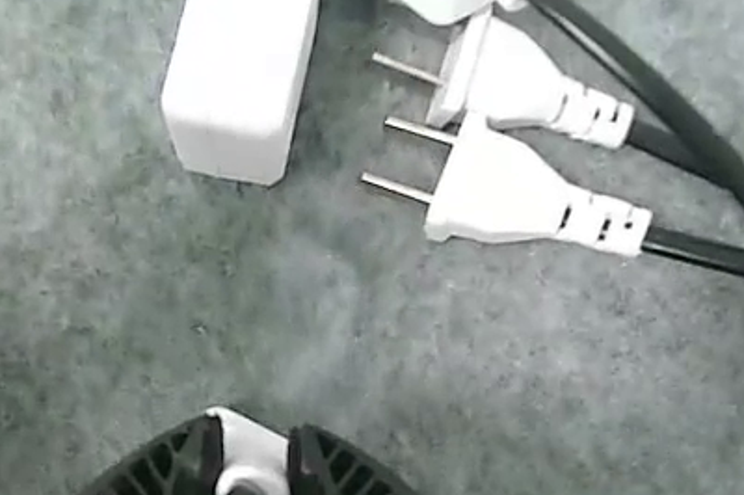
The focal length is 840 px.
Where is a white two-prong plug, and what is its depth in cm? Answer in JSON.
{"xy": [501, 77], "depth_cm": 15.9}
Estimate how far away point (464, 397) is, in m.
0.162
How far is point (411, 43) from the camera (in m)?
0.171
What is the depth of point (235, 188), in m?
0.166
